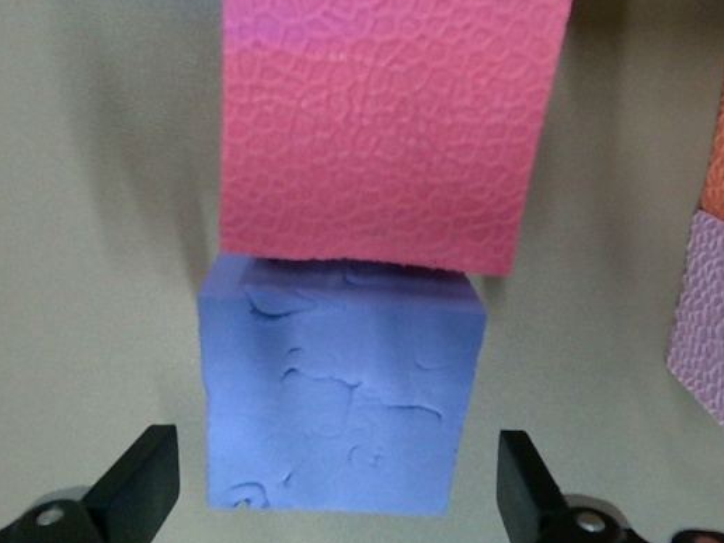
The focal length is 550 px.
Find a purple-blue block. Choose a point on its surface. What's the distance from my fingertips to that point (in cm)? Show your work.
Where the fingertips would meet: at (339, 458), depth: about 16.4 cm
Purple-blue block: at (338, 365), depth: about 11.5 cm
Forward = object depth - fingertip depth = 11.5 - 16.4 = -4.9 cm
Right of the fingertips: about 0.3 cm
Down from the fingertips: about -3.9 cm
Distance = sqrt(forward^2 + right^2 + down^2) = sqrt((-4.9)^2 + 0.3^2 + (-3.9)^2) = 6.3 cm
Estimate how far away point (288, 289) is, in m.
0.110
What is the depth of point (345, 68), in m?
0.094
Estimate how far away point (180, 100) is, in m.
0.151
